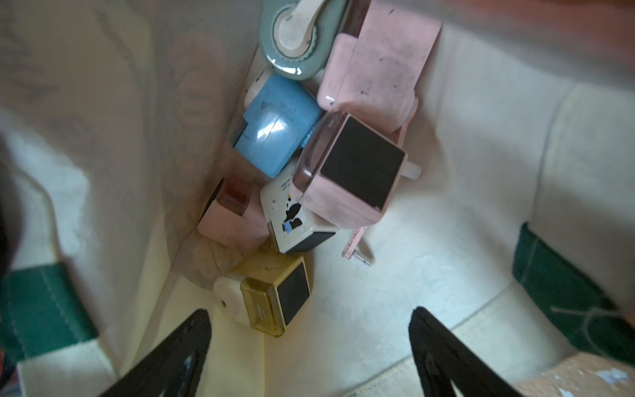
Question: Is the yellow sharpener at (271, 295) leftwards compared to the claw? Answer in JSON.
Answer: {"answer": true}

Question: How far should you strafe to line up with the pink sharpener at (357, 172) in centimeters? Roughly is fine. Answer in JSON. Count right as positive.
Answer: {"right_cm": 3}

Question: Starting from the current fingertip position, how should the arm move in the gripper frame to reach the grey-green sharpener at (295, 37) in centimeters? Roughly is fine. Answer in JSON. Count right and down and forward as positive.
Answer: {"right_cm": -1, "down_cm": -11, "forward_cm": 11}

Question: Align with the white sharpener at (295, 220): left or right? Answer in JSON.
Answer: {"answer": "left"}

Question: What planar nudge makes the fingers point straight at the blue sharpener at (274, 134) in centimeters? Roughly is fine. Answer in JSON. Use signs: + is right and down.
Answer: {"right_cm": -3, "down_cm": -5}

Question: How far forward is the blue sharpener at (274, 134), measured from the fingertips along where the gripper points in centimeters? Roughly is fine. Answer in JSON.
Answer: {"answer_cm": 13}

